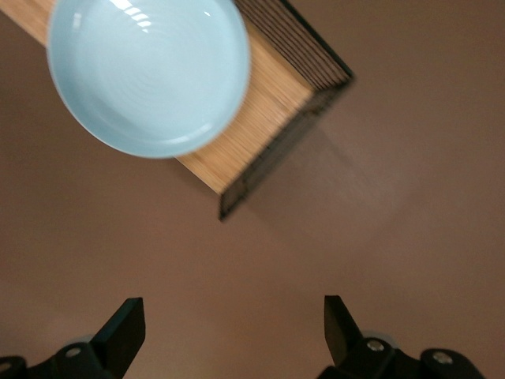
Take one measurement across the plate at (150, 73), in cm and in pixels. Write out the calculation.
Real size ≈ 18.8 cm
Edges: (53, 78), (248, 78)
Size in pixels = 248 - 53 = 195 px
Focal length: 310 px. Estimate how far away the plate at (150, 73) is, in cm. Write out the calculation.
Depth = focal length * real size / size in pixels = 310 * 18.8 / 195 = 29.9 cm
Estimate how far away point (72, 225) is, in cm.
49.6
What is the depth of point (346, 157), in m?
0.501
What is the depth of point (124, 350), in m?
0.125
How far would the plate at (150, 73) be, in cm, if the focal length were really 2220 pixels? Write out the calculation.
Depth = focal length * real size / size in pixels = 2220 * 18.8 / 195 = 214.0 cm
